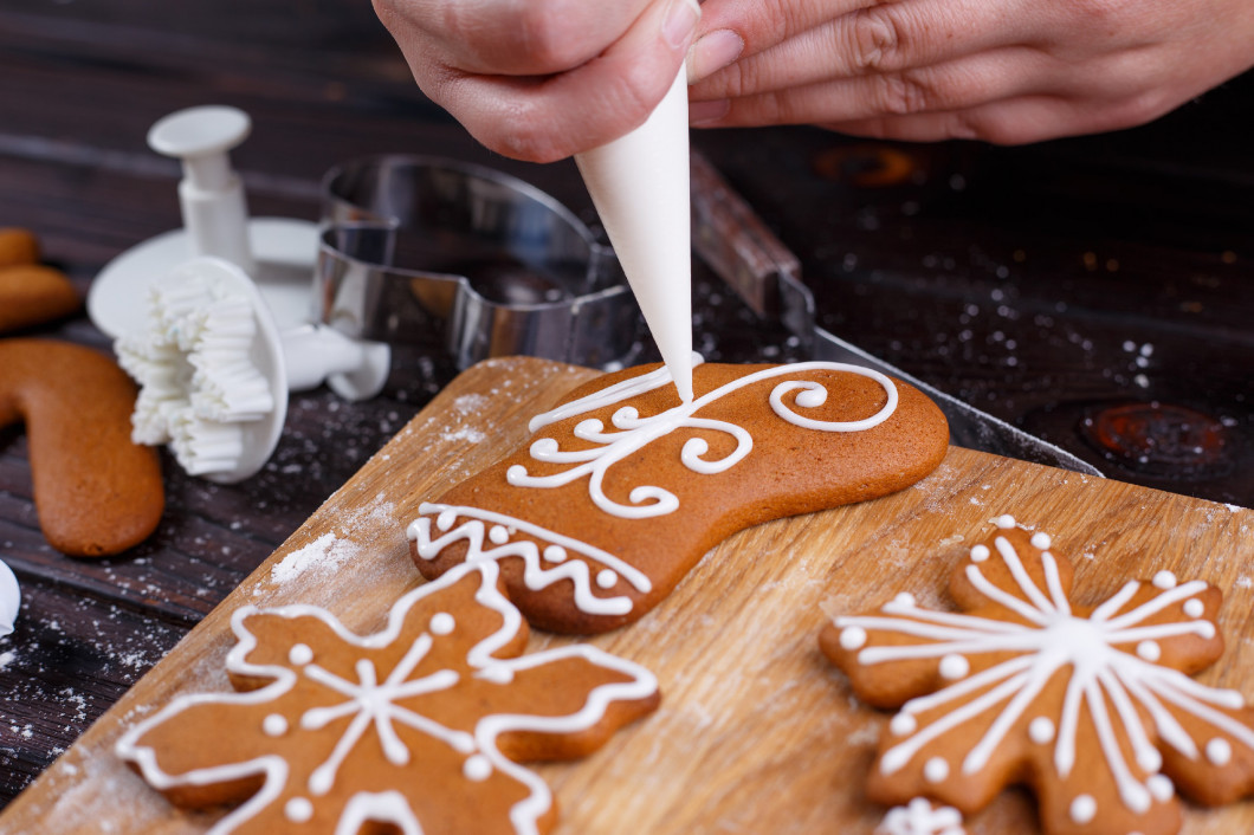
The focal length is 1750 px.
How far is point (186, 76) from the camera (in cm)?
52.3
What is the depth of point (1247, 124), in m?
0.434
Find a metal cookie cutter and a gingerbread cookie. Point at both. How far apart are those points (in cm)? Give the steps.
Metal cookie cutter: pixel (466, 266), depth ≈ 42.0 cm
Gingerbread cookie: pixel (672, 479), depth ≈ 30.4 cm
Offset across the image ≈ 6.6 cm
Depth offset = 42.0 − 30.4 = 11.6 cm
Straight-line distance = √(offset across the image² + depth offset²) = √(6.6² + 11.6²) = 13.3 cm
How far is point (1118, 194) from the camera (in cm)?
43.8
